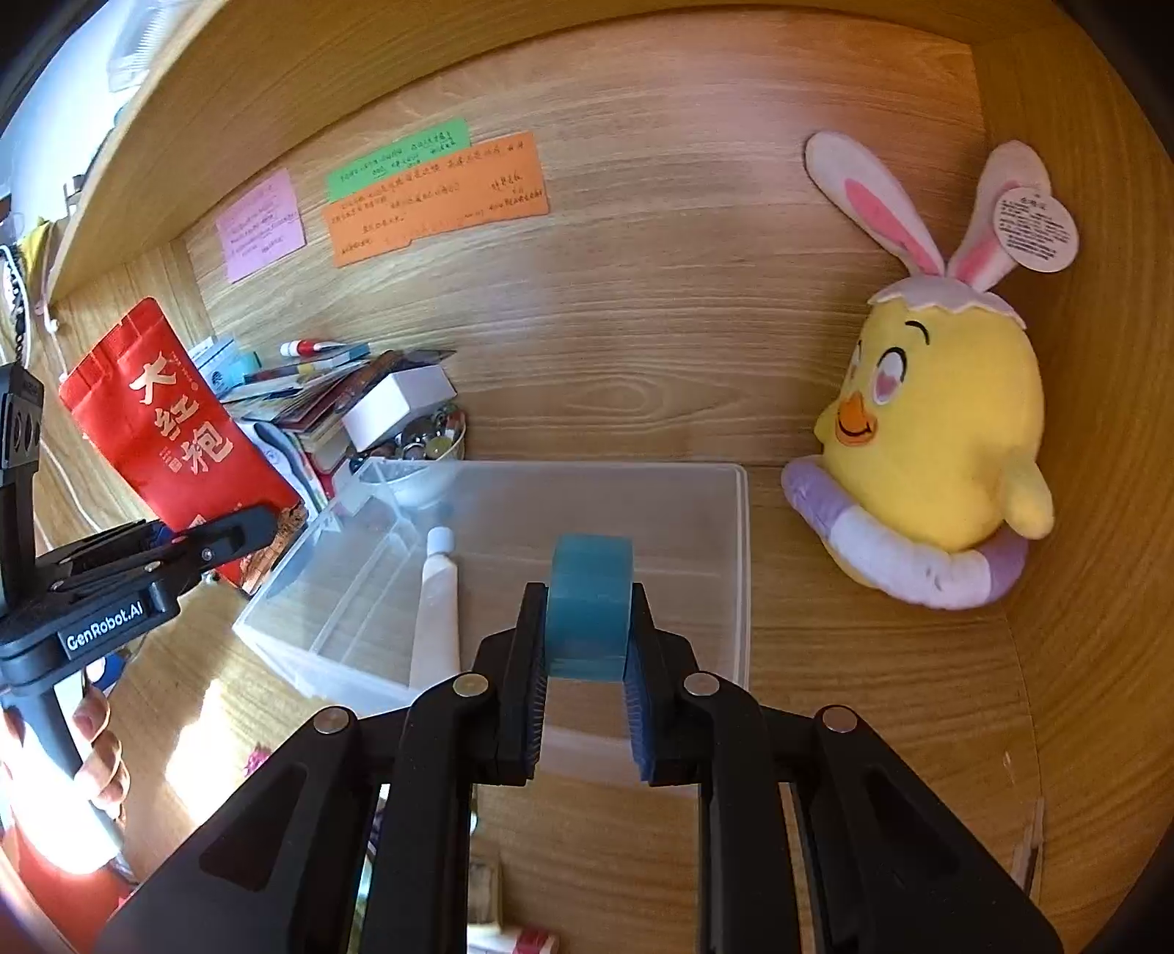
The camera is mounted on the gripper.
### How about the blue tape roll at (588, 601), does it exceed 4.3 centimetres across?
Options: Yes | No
No

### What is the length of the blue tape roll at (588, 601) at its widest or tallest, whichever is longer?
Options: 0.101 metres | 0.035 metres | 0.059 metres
0.035 metres

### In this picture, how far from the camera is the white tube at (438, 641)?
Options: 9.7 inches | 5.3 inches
9.7 inches

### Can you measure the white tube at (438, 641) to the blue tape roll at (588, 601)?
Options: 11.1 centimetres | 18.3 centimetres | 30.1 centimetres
18.3 centimetres

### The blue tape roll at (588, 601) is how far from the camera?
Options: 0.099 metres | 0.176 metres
0.099 metres

